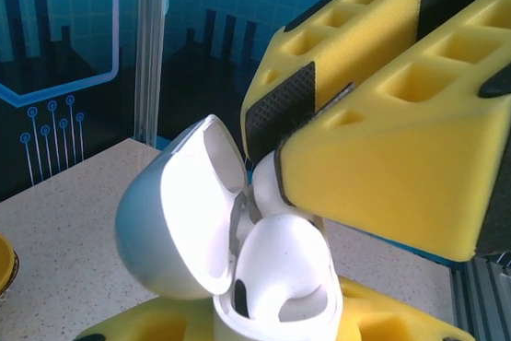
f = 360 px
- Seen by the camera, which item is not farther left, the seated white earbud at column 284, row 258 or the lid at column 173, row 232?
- the seated white earbud
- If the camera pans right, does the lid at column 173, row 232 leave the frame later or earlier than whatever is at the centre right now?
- earlier
